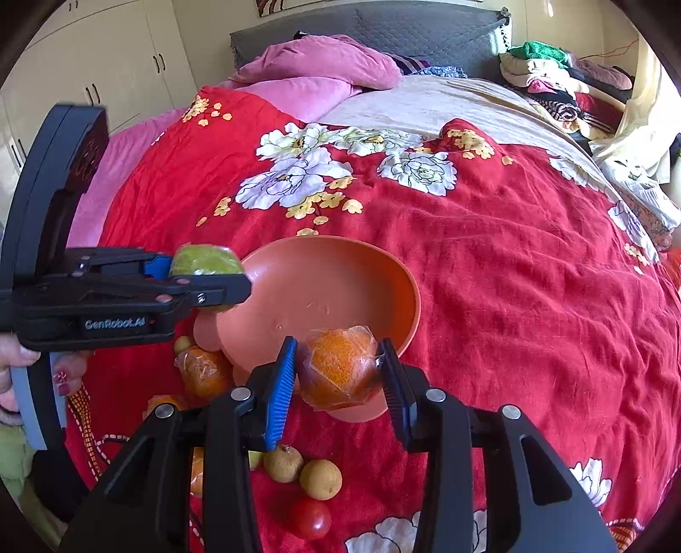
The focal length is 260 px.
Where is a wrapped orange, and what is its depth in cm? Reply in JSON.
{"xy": [341, 370], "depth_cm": 9.7}
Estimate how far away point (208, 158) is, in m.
0.373
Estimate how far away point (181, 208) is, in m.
0.359
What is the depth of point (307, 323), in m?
0.197
